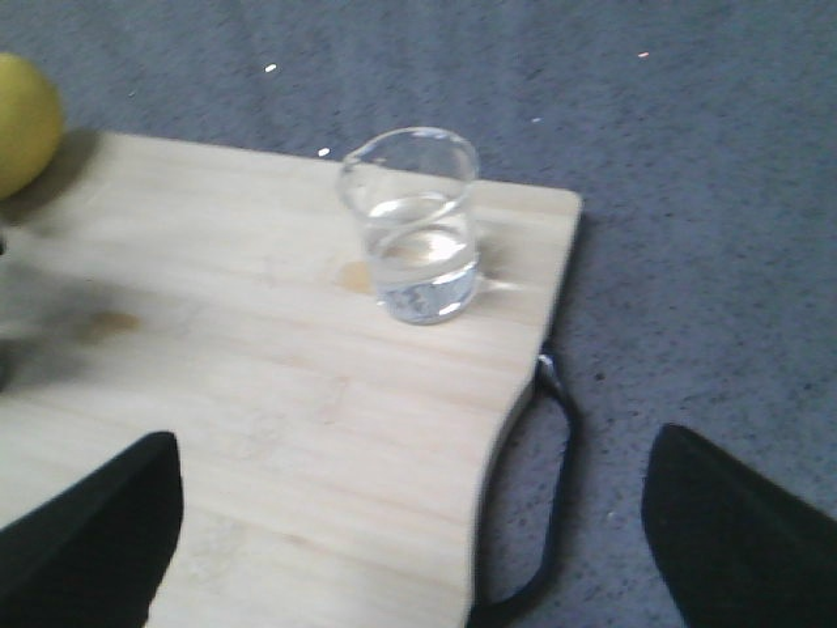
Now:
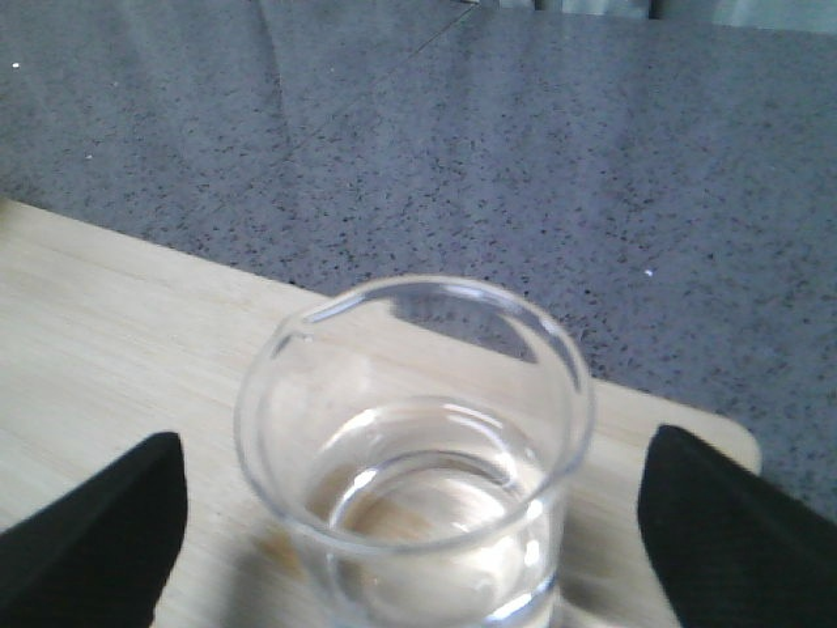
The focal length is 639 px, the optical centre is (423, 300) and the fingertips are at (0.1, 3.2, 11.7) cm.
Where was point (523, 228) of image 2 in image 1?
[456, 101]
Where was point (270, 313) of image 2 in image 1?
[307, 177]
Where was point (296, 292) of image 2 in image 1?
[320, 162]
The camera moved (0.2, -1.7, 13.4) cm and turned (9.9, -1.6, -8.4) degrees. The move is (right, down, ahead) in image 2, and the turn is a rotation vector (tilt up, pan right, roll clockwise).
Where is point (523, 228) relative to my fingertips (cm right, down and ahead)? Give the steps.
Match in image 1: (456, 101)
Lens distortion: small
Corrected for the turn = (456, 101) rotated by (-9.9, 1.6, 8.4) degrees = (492, 224)
Parallax in x = 492 − 523 = -31 px
Pixels from centre = 492 − 423 = 69 px
Depth = (focal length × move right − pixels from centre × move ahead) / parallax = (639 × 0.2 − 69 × 13.4) / (-31) = (127.8 − 924.6) / (-31) = -796.8 / (-31) = 25.7 cm
Right of the camera = (x − centre x) × depth / focal length = (523 − 423) × 25.7 / 639 = 4.0 cm
Down from the camera = (y − centre y) × depth / focal length = (228 − 300) × 25.7 / 639 = -2.9 cm
Offset = (right, down, depth) − fingertips = (4.0, -2.9, 25.7) − (0.1, 3.2, 11.7) = (3.9, -6.1, 14.0) cm
If I closed now, would that point be between the fingertips? no
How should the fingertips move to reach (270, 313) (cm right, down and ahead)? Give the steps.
Match in image 1: (307, 177)
Lens distortion: small
Corrected for the turn = (307, 177) rotated by (-9.9, 1.6, 8.4) degrees = (338, 275)
Parallax in x = 338 − 270 = 68 px
Pixels from centre = 338 − 423 = -85 px
Depth = (focal length × move right − pixels from centre × move ahead) / parallax = (639 × 0.2 − (-85) × 13.4) / 68 = (127.8 − (-1139)) / 68 = 1266.8 / 68 = 18.6 cm
Right of the camera = (x − centre x) × depth / focal length = (270 − 423) × 18.6 / 639 = -4.5 cm
Down from the camera = (y − centre y) × depth / focal length = (313 − 300) × 18.6 / 639 = 0.4 cm
Offset = (right, down, depth) − fingertips = (-4.5, 0.4, 18.6) − (0.1, 3.2, 11.7) = (-4.6, -2.8, 6.9) cm
If I closed now, would that point be between the fingertips? no
